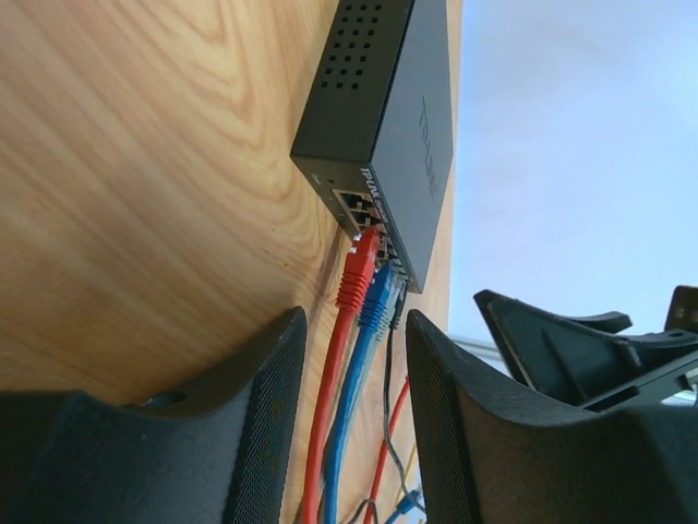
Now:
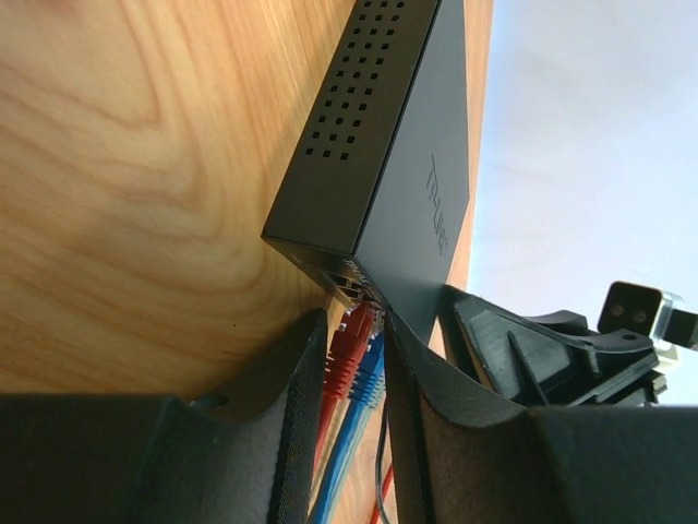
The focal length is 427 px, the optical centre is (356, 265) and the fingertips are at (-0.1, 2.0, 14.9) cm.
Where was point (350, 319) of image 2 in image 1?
[360, 243]
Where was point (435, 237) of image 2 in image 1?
[427, 179]
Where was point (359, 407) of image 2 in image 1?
[368, 334]
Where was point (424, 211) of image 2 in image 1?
[418, 148]
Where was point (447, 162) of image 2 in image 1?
[433, 108]
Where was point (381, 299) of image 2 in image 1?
[387, 219]
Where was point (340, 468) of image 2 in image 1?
[351, 400]
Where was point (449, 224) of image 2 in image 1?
[438, 172]
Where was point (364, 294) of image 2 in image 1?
[373, 215]
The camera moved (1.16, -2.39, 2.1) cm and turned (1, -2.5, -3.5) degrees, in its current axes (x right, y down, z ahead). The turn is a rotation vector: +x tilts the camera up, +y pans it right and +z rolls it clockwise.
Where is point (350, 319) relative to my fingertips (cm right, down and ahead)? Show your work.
In image 1: (360, 243)
Lens distortion: small
With the camera's turn undone = (360, 243) rotated by (-1, 2.5, 3.5) degrees = (380, 251)
Disparity in y = 251 − 319 = -68 px
Pixels from centre = 251 − 265 = -14 px
Depth = (focal length × move down − pixels from centre × move ahead) / disparity = (427 × (-2.39) − (-14) × 2.1) / (-68) = (-1020.53 − (-29.4)) / (-68) = -991.13 / (-68) = 14.6 cm
Right of the camera = (x − centre x) × depth / focal length = (350 − 356) × 14.6 / 427 = -0.2 cm
Down from the camera = (y − centre y) × depth / focal length = (319 − 265) × 14.6 / 427 = 1.8 cm
From the fingertips = (right, down, depth) − fingertips = (-0.2, 1.8, 14.6) − (-0.1, 2.0, 14.9) = (-0.1, -0.2, -0.3) cm
Would closing now pinch that exact spot? yes
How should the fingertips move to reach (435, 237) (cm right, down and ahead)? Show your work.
In image 1: (427, 179)
Lens distortion: small
With the camera's turn undone = (427, 179) rotated by (-1, 2.5, 3.5) degrees = (451, 191)
Disparity in y = 191 − 237 = -46 px
Pixels from centre = 191 − 265 = -74 px
Depth = (focal length × move down − pixels from centre × move ahead) / disparity = (427 × (-2.39) − (-74) × 2.1) / (-46) = (-1020.53 − (-155.4)) / (-46) = -865.13 / (-46) = 18.8 cm
Right of the camera = (x − centre x) × depth / focal length = (435 − 356) × 18.8 / 427 = 3.5 cm
Down from the camera = (y − centre y) × depth / focal length = (237 − 265) × 18.8 / 427 = -1.2 cm
From the fingertips = (right, down, depth) − fingertips = (3.5, -1.2, 18.8) − (-0.1, 2.0, 14.9) = (3.6, -3.2, 3.9) cm
Would closing now pinch that exact spot? no
